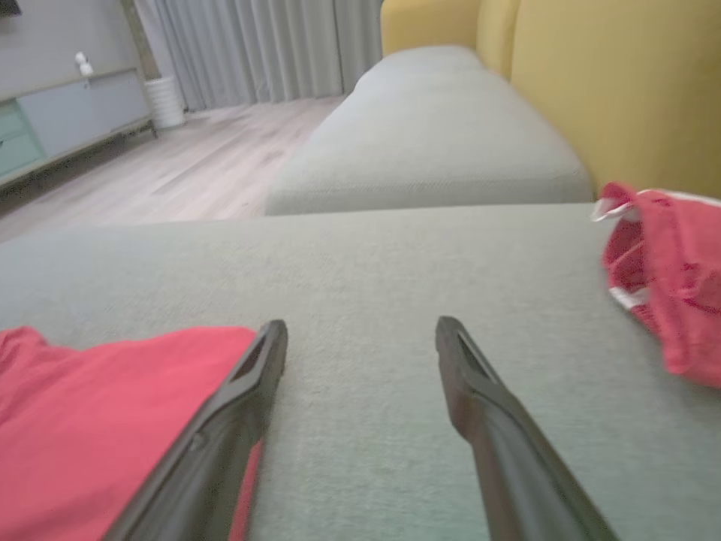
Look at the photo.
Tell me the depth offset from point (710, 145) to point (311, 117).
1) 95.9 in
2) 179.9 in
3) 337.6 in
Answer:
1)
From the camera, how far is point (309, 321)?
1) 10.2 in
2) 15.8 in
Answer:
1)
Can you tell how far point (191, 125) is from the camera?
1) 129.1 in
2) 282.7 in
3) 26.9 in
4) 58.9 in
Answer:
1)
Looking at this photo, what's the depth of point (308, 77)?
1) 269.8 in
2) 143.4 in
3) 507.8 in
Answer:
2)
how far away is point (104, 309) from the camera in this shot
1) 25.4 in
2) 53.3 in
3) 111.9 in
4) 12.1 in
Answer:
4)
